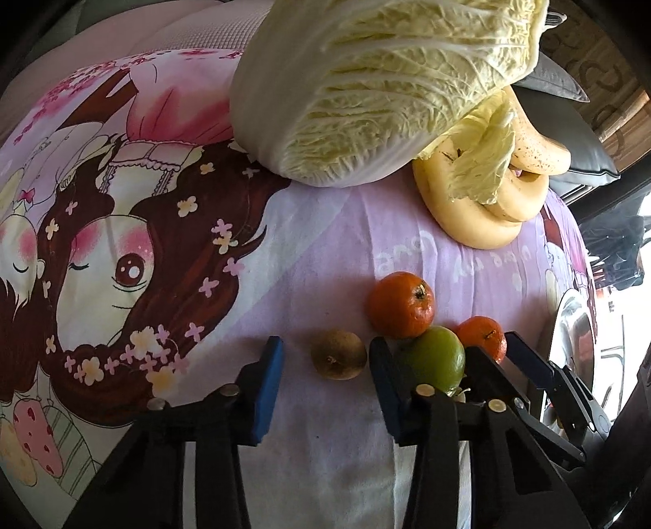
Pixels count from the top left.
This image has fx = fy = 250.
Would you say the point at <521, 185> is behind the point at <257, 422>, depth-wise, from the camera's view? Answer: yes
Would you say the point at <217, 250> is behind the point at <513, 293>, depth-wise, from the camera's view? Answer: no
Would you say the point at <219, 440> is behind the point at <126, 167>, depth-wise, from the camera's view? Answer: no
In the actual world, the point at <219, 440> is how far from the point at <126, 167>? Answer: ~169mm
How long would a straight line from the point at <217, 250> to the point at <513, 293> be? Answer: Best guess: 243mm.
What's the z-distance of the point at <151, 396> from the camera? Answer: 95mm, roughly.
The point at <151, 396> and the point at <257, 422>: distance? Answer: Just about 75mm.
